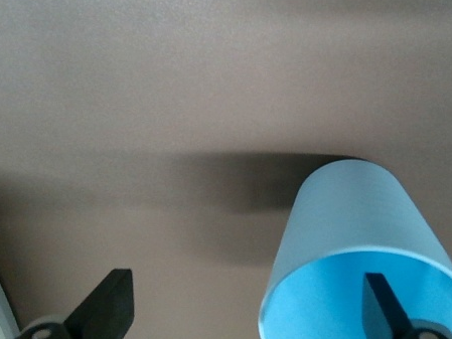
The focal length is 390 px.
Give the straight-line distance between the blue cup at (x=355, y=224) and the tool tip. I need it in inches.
Roughly 2.3 in.
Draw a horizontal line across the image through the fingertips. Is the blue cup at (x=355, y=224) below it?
No.
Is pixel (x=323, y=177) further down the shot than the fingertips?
No.
